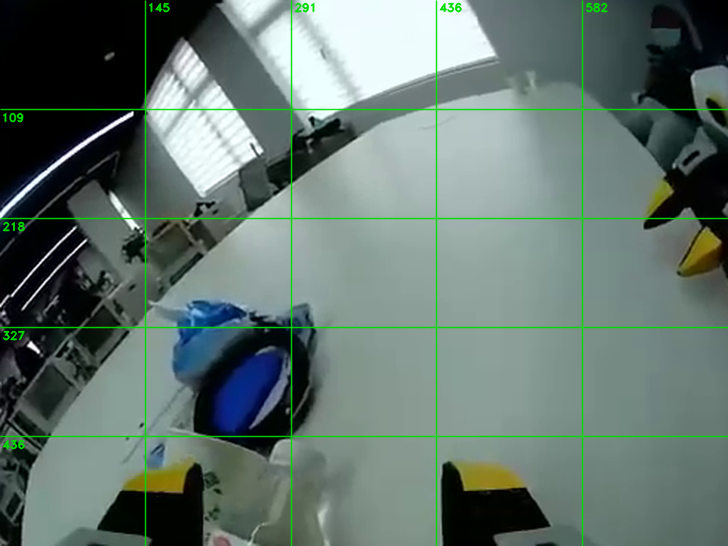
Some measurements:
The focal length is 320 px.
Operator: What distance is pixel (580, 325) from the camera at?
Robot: ~187 mm
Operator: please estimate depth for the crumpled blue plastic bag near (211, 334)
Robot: ~305 mm
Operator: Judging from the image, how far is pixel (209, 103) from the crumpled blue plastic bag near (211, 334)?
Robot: ~3897 mm
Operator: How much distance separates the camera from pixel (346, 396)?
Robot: ~232 mm
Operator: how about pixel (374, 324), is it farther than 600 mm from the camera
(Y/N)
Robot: N
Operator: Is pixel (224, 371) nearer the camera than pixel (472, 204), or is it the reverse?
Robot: pixel (224, 371)
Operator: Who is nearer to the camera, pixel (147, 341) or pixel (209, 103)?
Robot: pixel (147, 341)
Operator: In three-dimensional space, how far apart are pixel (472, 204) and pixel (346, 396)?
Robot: ~304 mm
